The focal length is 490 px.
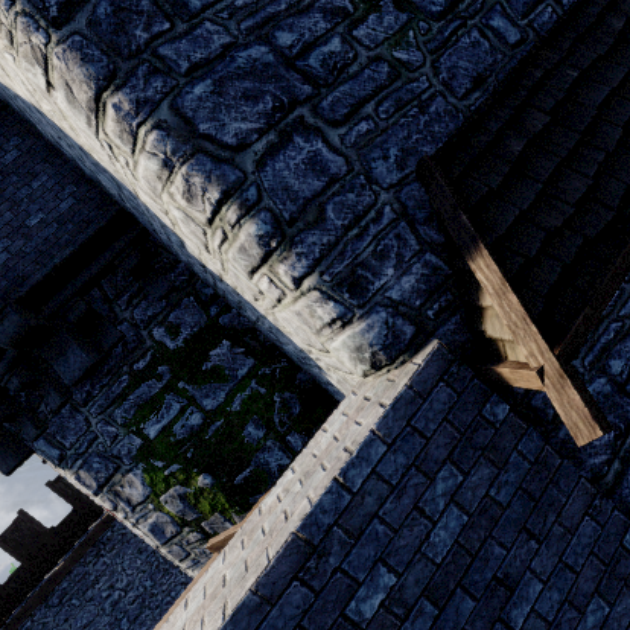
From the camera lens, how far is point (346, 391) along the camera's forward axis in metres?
6.07

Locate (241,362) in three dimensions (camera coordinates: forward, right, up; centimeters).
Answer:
(809, -113, -72)

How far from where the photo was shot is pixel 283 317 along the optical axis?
4493mm

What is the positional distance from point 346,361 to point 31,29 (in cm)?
316

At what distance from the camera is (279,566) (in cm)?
312

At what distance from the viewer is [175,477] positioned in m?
8.35

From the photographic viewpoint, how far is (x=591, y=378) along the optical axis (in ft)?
12.2

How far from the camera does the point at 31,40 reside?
334cm

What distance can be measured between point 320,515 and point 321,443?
0.75 metres

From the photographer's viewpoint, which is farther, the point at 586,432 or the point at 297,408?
the point at 297,408

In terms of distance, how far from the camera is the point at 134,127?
337 centimetres

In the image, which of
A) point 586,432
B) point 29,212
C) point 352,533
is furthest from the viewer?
point 29,212

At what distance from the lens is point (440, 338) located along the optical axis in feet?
11.6

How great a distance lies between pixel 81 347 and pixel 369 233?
544cm

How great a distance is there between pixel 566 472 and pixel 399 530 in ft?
4.36

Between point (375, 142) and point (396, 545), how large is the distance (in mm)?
2755

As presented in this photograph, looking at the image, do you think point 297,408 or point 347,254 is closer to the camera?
point 347,254

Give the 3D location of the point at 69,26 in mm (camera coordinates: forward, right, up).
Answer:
(3232, -1597, 1904)

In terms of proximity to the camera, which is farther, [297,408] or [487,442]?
[297,408]

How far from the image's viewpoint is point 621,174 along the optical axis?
3103mm

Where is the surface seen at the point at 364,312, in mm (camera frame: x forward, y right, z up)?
(3529, 373, 28)

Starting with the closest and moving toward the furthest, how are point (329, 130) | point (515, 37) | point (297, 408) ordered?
1. point (329, 130)
2. point (515, 37)
3. point (297, 408)

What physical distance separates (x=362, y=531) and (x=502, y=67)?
3.66m
